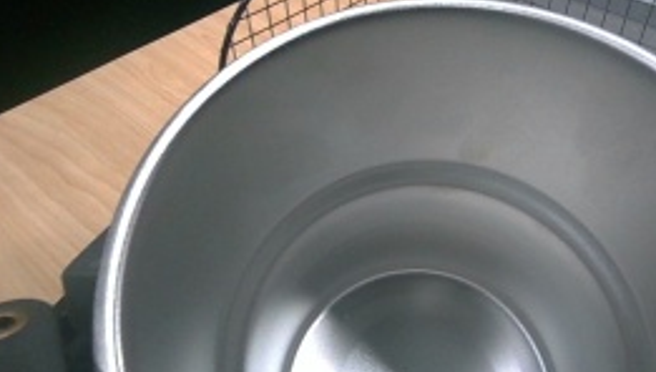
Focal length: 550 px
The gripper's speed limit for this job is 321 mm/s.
<question>Guess how far the surface at (222, 212) is from the lens. In mm, please.</question>
<answer>87 mm</answer>
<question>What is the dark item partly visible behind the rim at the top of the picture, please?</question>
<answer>A dark wire mesh item</answer>
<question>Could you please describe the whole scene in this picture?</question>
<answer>A large, round, silver-grey metal vessel fills most of the view, seen from above with its stepped inside visible. It is over a light wooden surface, with dark wire mesh behind it. Dark grey parts, probably of the gripper, show at the lower left.</answer>
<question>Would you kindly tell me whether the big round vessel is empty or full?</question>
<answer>Empty</answer>
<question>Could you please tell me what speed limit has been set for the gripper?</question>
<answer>The gripper's speed limit is 321 mm/s.</answer>
